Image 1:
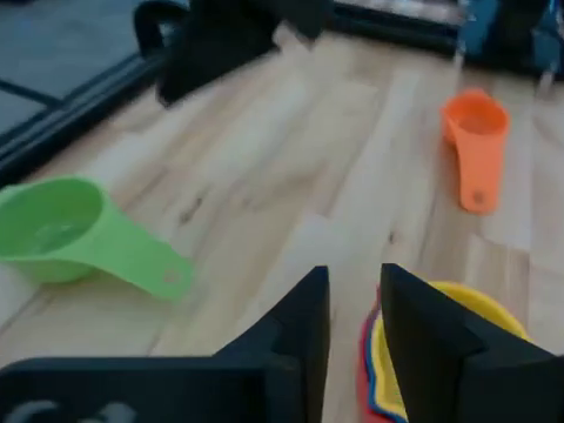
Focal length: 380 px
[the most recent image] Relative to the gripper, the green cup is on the left.
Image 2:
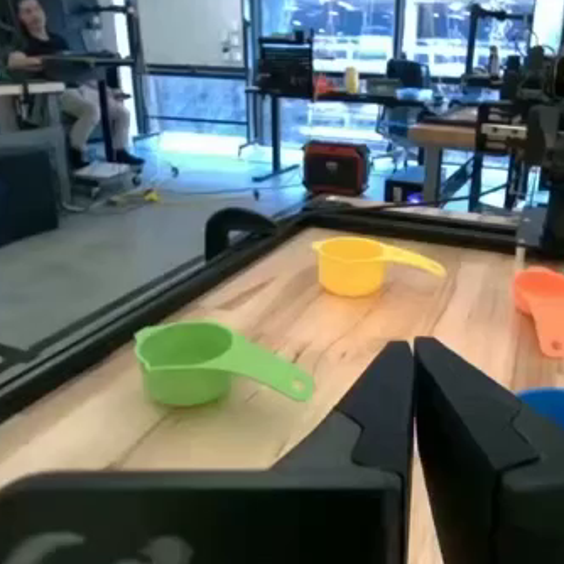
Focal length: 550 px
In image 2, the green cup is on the left.
